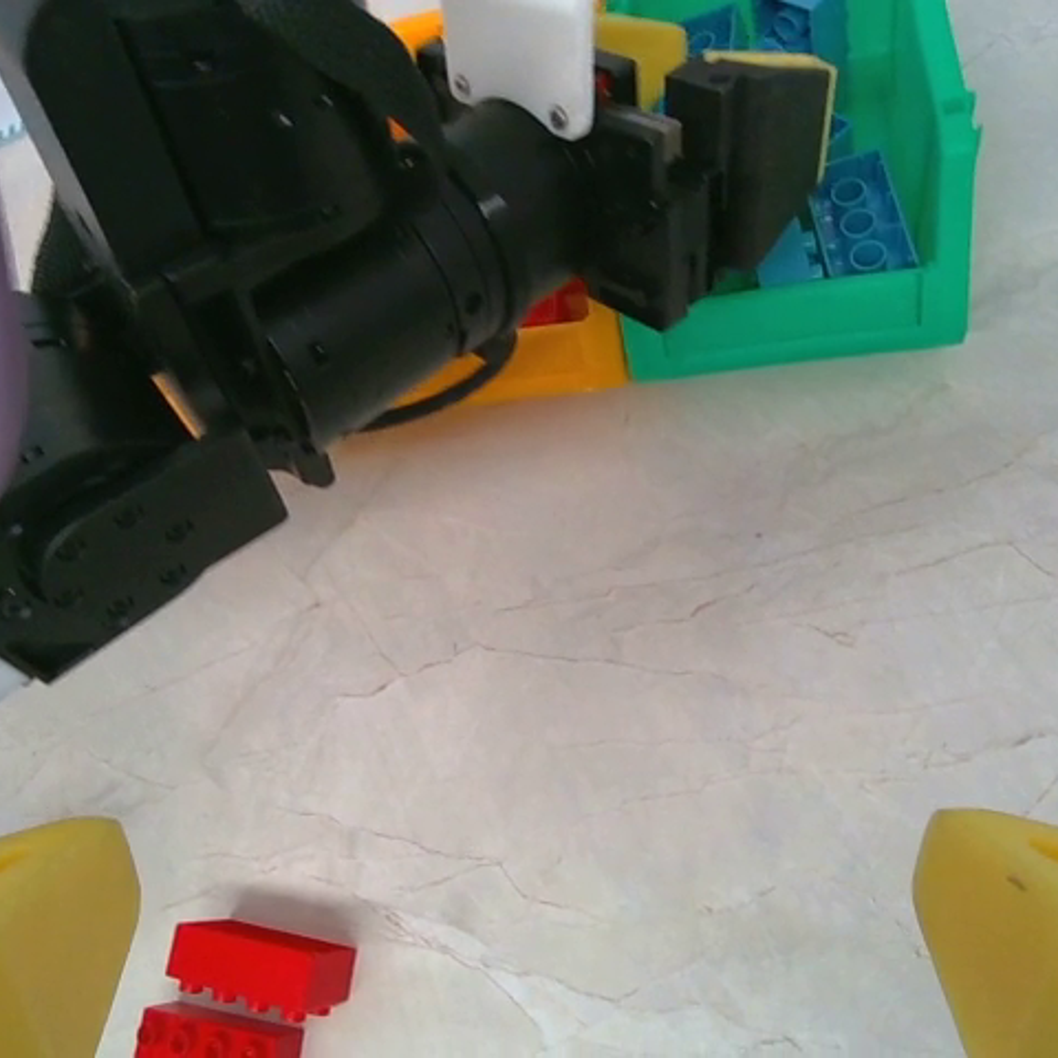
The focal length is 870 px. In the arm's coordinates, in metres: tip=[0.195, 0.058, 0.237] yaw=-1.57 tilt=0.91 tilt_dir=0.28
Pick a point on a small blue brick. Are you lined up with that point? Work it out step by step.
Small blue brick: pixel (710, 34)
Going straight down, the gripper lands at: (752, 885)
Error right in the image: about 0.027 m, after correcting for the viewing angle (in raw pixels, the point is left of the landing spot)
Error up in the image: about 0.333 m
Image right, in the arm's axes = (cos(yaw), sin(yaw)) = (cos(-1.57), sin(-1.57)) = (0.001, -1.000)
Image up, in the arm's axes = (-sin(yaw), cos(yaw)) = (1.000, 0.001)
Move = error right * image right + error up * image up = 0.027 * (0.001, -1.000) + 0.333 * (1.000, 0.001) = (0.333, -0.027) m
Goal = tip + move = (0.195, 0.058) + (0.333, -0.027) = (0.528, 0.031) m
Distance to move = sqrt(0.333^2 + (-0.027)^2) = 0.334 m
Lined up (within 0.02 m)? 0.334 >= 0.02, so no
